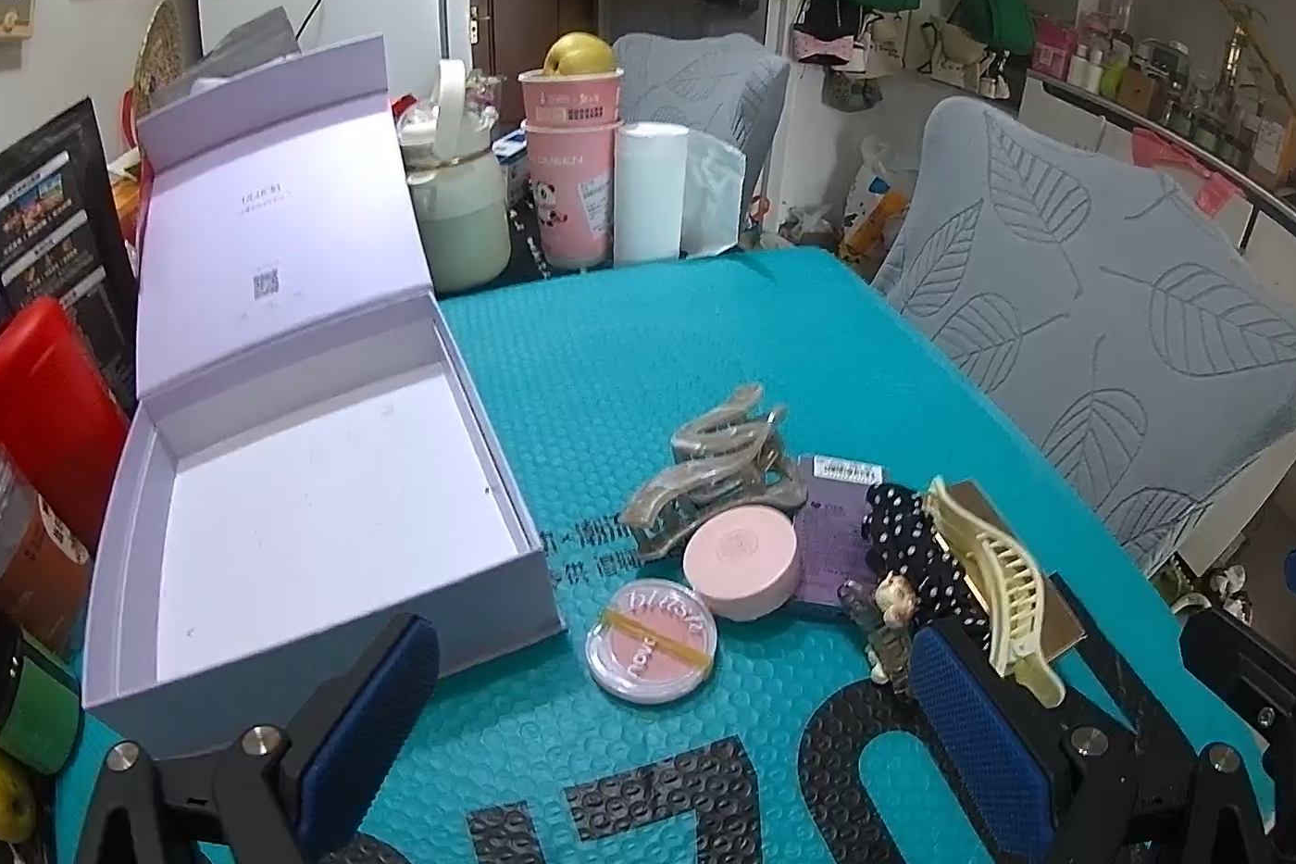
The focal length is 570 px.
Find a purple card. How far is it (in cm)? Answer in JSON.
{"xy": [828, 527], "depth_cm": 26.1}
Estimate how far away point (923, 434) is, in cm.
33.0
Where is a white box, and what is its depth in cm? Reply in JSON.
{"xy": [313, 481], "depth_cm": 28.2}
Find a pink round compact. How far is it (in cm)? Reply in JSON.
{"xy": [741, 564], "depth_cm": 22.9}
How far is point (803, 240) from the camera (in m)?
2.066
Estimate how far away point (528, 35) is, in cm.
289.2
